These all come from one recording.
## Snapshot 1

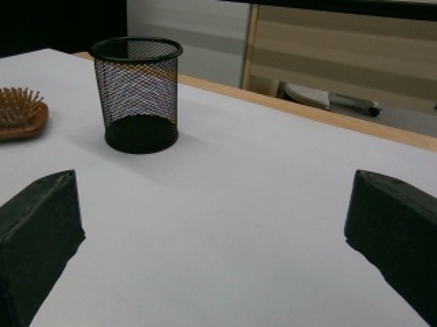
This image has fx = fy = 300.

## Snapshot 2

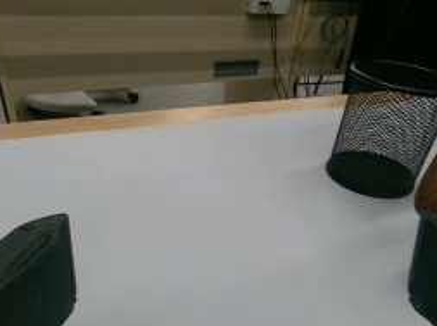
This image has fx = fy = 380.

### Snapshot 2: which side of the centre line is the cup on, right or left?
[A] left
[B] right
[B]

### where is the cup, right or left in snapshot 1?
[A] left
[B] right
[A]

